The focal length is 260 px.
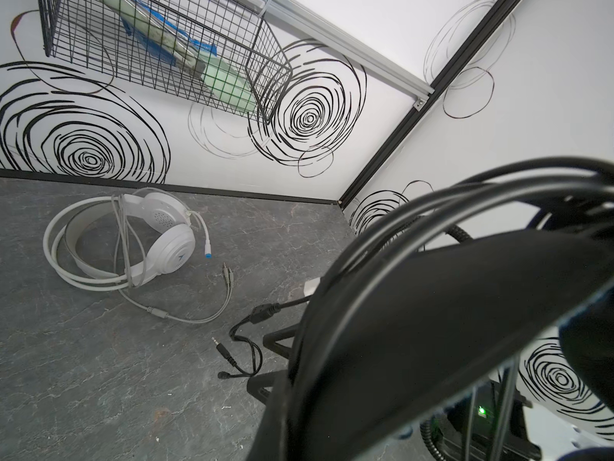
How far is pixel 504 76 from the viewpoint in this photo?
627mm

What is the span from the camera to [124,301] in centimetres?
43.0

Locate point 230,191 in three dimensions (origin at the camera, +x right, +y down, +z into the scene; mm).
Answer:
(-219, -104, 724)

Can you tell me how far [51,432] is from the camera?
30.6 centimetres

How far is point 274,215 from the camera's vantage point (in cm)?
74.7

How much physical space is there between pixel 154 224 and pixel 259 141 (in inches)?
12.44

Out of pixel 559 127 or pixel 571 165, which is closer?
pixel 571 165

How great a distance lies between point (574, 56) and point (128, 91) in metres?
0.875

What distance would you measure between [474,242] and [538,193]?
0.070ft

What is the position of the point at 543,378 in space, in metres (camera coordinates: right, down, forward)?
(0.501, 0.293, 0.559)

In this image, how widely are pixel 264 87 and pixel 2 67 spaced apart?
1.380 ft

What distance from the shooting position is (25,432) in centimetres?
29.5

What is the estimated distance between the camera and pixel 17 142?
458 mm

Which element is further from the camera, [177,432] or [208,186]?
[208,186]

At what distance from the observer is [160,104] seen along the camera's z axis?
51.4 cm

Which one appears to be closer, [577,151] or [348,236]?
[577,151]

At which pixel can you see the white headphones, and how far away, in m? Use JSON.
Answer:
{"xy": [167, 239], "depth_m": 0.432}

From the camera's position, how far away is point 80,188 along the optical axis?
0.504 metres

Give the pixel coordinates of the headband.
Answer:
(450, 319)
